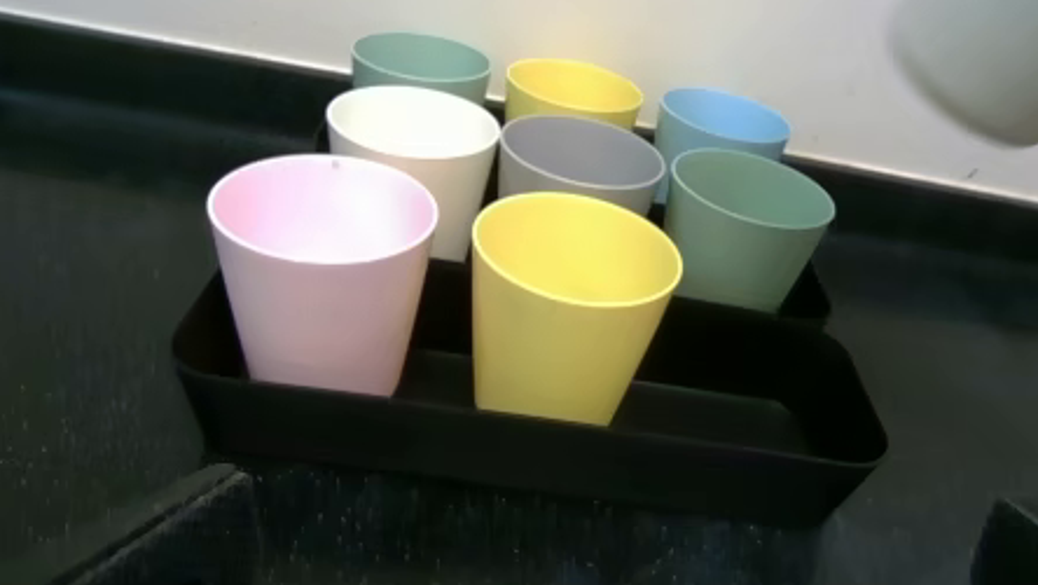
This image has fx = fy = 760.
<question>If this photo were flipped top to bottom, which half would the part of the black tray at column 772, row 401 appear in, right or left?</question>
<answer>Right.</answer>
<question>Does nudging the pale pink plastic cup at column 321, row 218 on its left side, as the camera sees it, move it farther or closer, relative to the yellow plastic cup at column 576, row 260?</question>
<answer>Closer.</answer>
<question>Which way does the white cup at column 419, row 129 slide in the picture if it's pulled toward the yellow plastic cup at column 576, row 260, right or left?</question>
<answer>Right.</answer>
